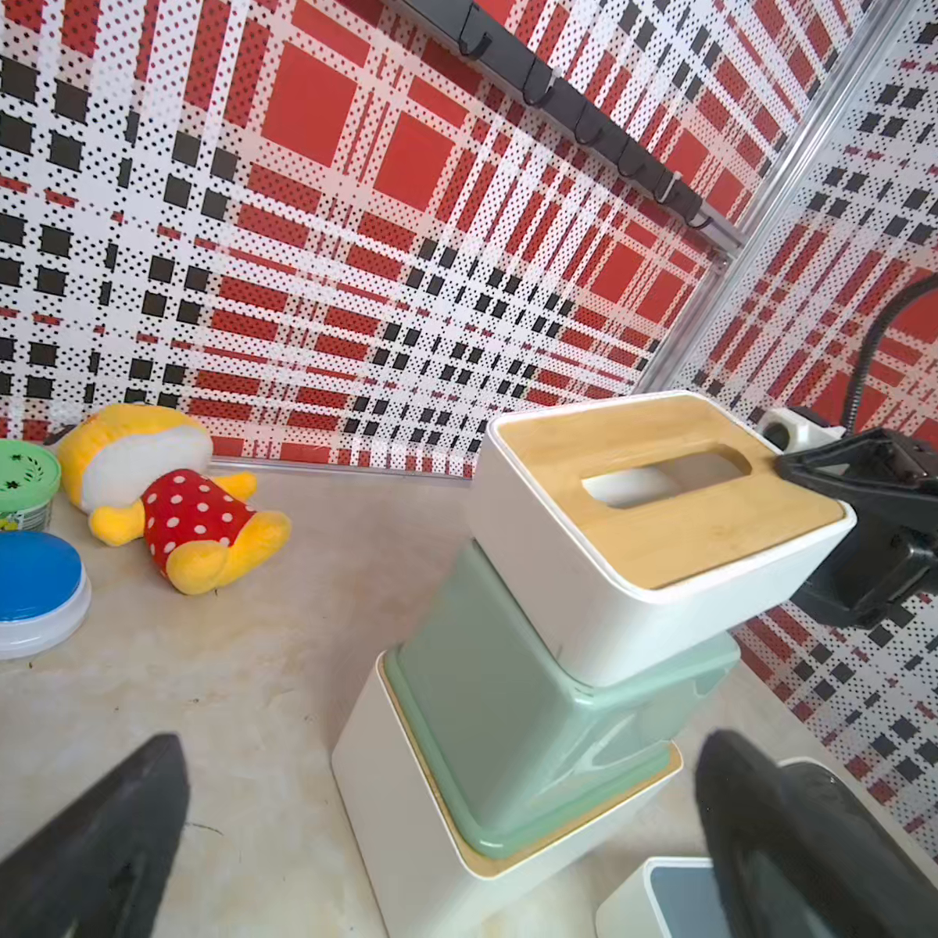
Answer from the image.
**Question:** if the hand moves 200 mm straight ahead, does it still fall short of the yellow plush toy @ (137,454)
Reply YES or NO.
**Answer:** YES.

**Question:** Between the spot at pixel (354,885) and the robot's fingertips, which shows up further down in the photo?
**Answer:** The spot at pixel (354,885).

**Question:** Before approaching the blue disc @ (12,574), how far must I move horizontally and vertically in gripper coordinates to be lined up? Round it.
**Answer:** 28 cm to the left, 13 cm down.

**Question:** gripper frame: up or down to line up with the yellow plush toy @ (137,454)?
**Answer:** Down.

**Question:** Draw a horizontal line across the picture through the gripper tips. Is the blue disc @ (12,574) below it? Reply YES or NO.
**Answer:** NO.

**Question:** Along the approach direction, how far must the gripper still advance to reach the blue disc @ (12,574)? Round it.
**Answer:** 21 cm.

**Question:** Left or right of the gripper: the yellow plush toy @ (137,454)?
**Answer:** Left.

